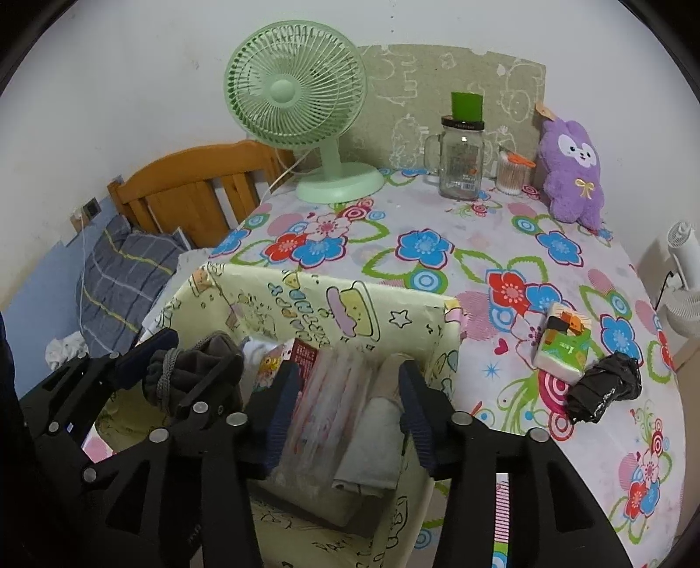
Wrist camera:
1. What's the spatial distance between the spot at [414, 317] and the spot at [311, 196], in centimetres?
I get 36.8 centimetres.
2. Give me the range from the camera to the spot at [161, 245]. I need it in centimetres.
I'd estimate 74.0 centimetres.
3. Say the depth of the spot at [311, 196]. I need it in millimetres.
I'd estimate 448 millimetres.
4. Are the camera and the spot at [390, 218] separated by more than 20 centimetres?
yes
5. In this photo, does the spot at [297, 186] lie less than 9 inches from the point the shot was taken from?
no
